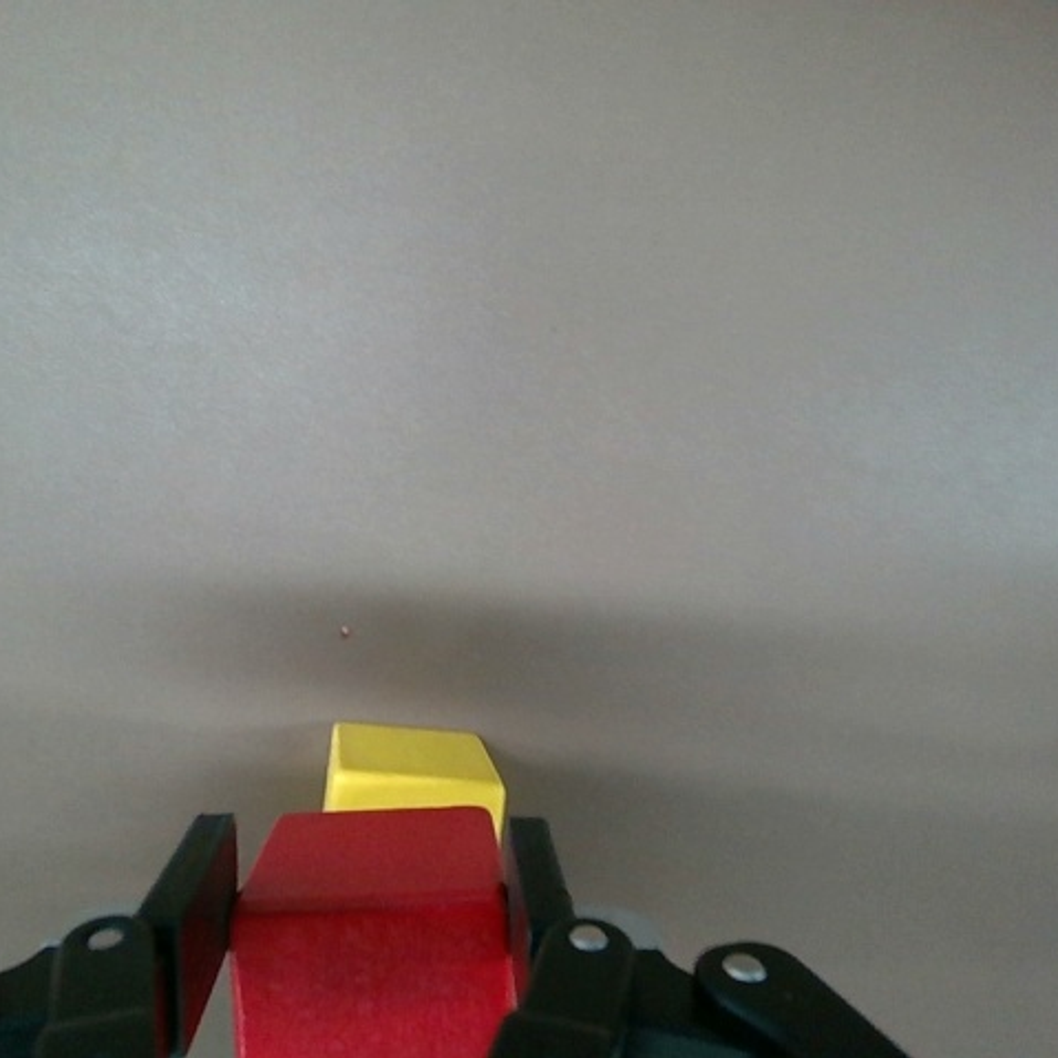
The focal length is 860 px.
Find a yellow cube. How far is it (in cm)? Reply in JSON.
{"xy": [383, 767], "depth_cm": 25.1}
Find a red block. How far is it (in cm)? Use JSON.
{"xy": [367, 944], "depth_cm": 15.4}
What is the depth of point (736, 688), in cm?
30.2
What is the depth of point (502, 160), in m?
0.275
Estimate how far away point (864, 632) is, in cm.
30.5
